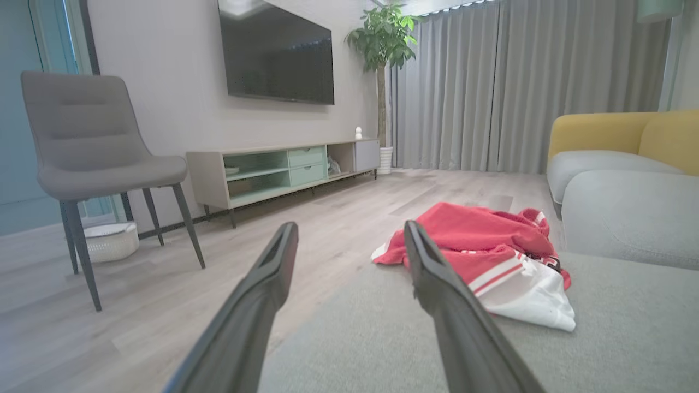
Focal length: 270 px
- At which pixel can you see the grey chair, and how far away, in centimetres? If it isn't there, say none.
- x=93, y=158, 105 centimeters
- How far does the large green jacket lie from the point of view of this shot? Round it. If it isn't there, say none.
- none
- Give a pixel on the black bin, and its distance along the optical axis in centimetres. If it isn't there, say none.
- none
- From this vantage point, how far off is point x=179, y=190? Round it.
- Its depth is about 113 centimeters.
